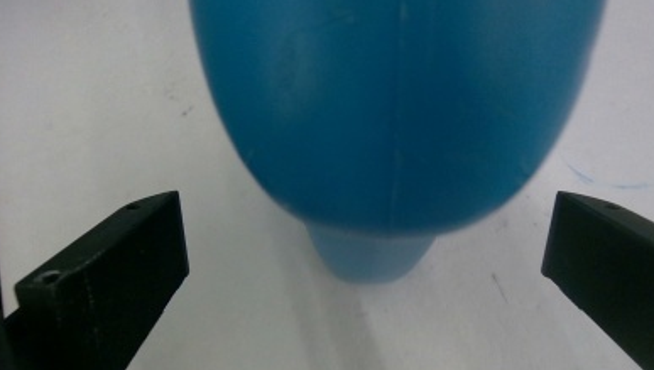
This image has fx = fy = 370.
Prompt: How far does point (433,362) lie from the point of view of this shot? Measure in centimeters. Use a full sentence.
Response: Seen from the camera, point (433,362) lies at a depth of 16.8 centimetres.

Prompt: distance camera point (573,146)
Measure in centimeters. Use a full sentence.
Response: Relative to the camera, point (573,146) sits at a depth of 19.3 centimetres.

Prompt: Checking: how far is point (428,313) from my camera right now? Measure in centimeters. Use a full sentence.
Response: The camera sees point (428,313) at a depth of 17.5 centimetres.

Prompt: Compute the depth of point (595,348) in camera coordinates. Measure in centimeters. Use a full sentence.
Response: The distance between the lens and point (595,348) is 16.4 centimetres.

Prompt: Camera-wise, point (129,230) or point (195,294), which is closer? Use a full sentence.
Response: Of point (129,230) and point (195,294), the lower depth value goes to point (129,230).

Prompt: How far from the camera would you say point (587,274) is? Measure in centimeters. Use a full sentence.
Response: Point (587,274) appears at a camera distance of 8.0 centimetres.

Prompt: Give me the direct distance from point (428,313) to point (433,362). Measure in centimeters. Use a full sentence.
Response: Point (428,313) and point (433,362) sit about 2.1 centimetres from each other.

